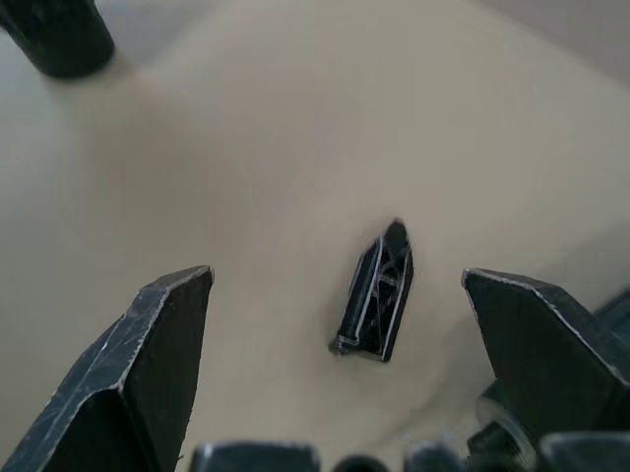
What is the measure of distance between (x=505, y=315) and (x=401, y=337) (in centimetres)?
10.7

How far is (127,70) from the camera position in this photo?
0.234 metres

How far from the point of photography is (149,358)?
0.211ft

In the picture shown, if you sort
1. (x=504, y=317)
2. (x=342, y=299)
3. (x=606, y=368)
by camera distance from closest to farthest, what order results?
(x=606, y=368) < (x=504, y=317) < (x=342, y=299)

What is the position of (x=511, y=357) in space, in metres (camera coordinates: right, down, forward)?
(0.042, 0.027, 0.084)

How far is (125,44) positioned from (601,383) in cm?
28.5

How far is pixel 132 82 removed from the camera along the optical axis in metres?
0.231

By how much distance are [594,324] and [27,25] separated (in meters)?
0.265

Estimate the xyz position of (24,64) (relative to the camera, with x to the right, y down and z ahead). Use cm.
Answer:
(-17.9, -10.2, 23.0)

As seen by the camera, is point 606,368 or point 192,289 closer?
point 606,368

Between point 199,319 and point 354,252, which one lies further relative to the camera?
point 354,252

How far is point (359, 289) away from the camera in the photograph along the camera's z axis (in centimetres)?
17.9

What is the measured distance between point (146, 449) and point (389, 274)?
0.448 ft

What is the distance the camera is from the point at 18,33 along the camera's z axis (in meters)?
0.199

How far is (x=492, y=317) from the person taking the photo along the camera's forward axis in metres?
0.091

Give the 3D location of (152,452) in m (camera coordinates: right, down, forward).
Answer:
(-0.028, 0.036, 0.063)

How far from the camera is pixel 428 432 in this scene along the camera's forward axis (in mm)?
172

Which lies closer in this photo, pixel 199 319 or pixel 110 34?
pixel 199 319

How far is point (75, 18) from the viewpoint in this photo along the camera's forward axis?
0.663ft

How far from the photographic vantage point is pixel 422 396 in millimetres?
178

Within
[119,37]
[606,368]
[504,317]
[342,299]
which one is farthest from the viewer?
[119,37]
